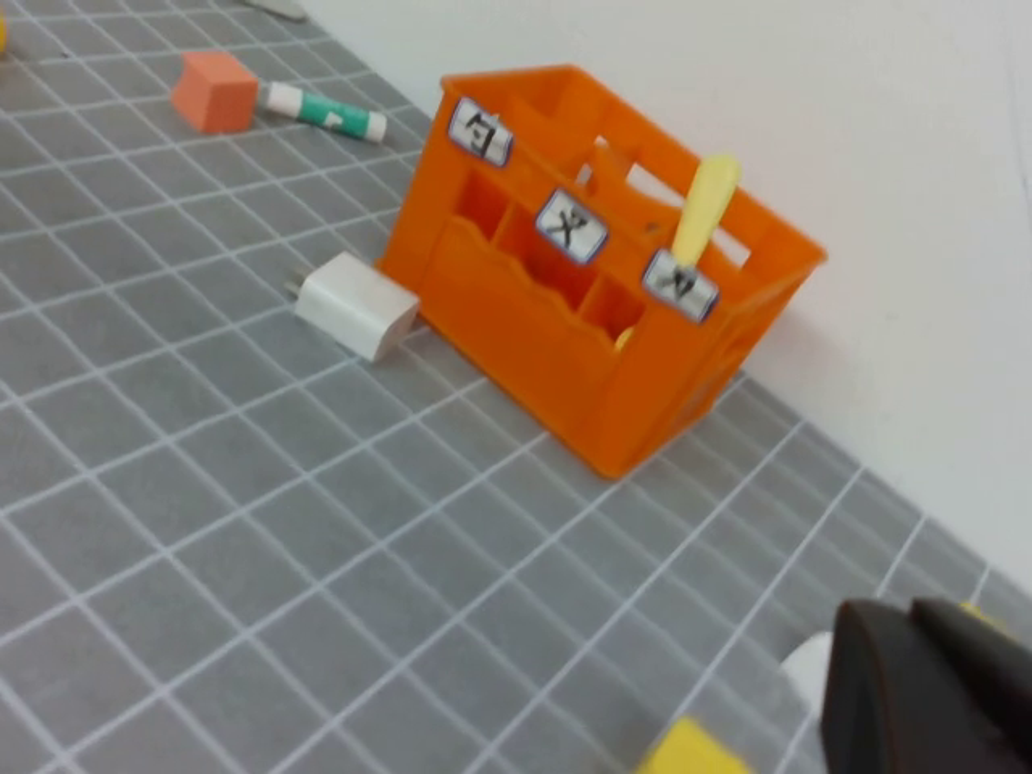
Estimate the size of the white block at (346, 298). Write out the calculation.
True span ≈ 5.8 cm
Endpoints: (308, 274), (403, 335)
Span in pixels = √((403 − 308)² + (335 − 274)²) = 113 px
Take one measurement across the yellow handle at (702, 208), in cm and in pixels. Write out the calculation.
True span ≈ 1.8 cm
Endpoints: (686, 202), (722, 217)
Span in pixels = √((722 − 686)² + (217 − 202)²) = 39 px
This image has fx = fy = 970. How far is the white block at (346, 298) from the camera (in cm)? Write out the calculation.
Distance = focal length × true span / span in pixels = 970 × 5.8 / 113 = 49.8 cm
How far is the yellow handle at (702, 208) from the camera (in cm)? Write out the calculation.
Distance = focal length × true span / span in pixels = 970 × 1.8 / 39 = 44.8 cm
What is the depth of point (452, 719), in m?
0.379
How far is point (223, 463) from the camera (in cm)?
42.4
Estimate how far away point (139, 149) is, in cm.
55.0
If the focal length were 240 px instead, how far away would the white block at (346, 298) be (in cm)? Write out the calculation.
Distance = focal length × true span / span in pixels = 240 × 5.8 / 113 = 12.3 cm
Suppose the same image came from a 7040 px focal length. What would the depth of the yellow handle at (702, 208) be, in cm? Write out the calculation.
Distance = focal length × true span / span in pixels = 7040 × 1.8 / 39 = 324.9 cm
